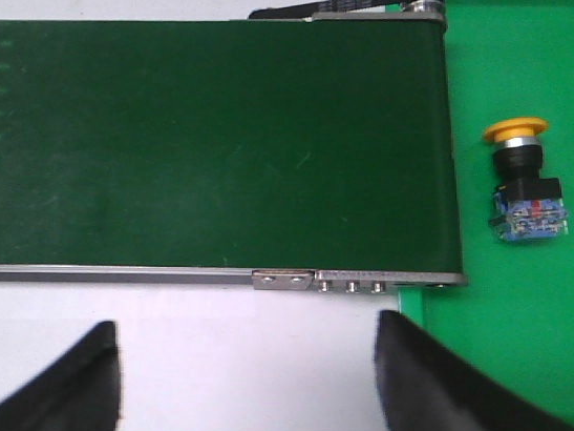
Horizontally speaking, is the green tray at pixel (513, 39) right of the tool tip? Yes
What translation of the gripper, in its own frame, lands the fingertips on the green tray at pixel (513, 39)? 18.9 centimeters to the right, 5.7 centimeters up, 29.8 centimeters forward
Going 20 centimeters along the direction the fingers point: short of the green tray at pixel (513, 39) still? Yes
